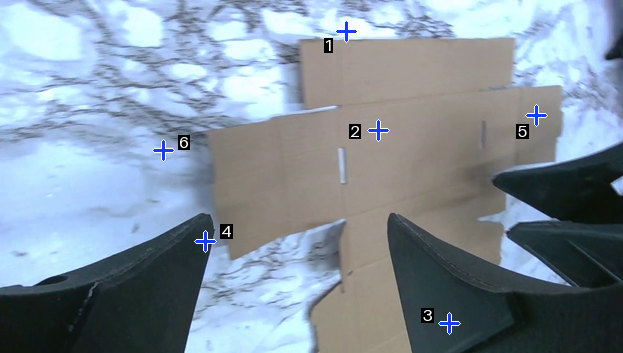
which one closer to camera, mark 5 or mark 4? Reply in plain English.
In the depth comparison of mark 5 and mark 4, the closer one is mark 4.
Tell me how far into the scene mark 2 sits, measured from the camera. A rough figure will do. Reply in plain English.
The depth of mark 2 is 27 cm.
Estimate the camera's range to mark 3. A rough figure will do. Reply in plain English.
Mark 3 lies at roughly 8 cm from the camera.
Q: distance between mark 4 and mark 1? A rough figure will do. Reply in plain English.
Taking depth into account, mark 4 and mark 1 are 18 cm apart.
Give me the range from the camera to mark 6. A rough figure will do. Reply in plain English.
The distance from the camera to mark 6 comes out to 19 cm.
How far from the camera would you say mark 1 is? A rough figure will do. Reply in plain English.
The camera sees mark 1 at a depth of 24 cm.
